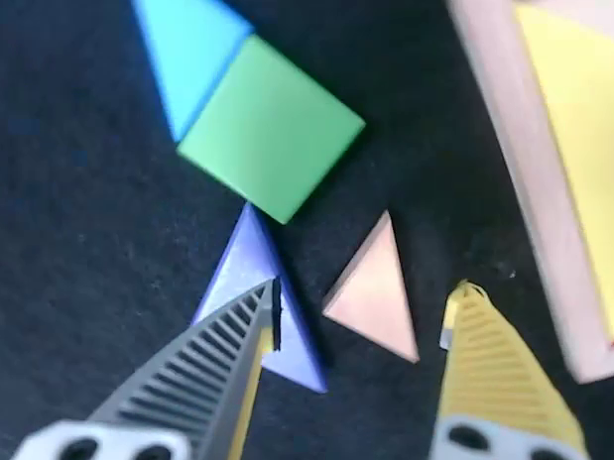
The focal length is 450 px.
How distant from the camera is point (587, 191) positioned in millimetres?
120

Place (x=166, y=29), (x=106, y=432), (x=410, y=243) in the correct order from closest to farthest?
(x=106, y=432)
(x=166, y=29)
(x=410, y=243)

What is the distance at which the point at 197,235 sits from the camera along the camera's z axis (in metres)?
0.130

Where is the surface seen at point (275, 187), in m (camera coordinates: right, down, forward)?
(-0.009, -0.011, 0.122)

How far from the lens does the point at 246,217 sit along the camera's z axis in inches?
5.06

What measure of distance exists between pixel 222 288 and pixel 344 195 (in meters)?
0.046

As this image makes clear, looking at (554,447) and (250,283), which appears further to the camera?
(250,283)

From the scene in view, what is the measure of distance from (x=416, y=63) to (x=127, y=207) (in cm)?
8.7

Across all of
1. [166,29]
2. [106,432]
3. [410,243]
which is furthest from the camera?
[410,243]

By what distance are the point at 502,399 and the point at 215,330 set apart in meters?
0.060

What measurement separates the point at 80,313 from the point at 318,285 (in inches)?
2.96

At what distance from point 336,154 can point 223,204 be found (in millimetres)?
35

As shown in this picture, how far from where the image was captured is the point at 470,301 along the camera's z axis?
116 millimetres

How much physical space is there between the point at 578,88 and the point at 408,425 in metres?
0.115

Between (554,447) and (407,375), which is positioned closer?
(554,447)

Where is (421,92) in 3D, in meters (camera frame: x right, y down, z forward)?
(0.029, -0.035, 0.117)

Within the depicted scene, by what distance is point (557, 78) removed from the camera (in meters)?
0.109

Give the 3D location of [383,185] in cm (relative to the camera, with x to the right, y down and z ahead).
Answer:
(2.1, -1.2, 12.5)

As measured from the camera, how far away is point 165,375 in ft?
0.292

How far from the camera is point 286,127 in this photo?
11.7 centimetres

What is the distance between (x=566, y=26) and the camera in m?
0.105

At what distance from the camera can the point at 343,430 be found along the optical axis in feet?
0.514

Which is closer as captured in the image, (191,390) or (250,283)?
(191,390)
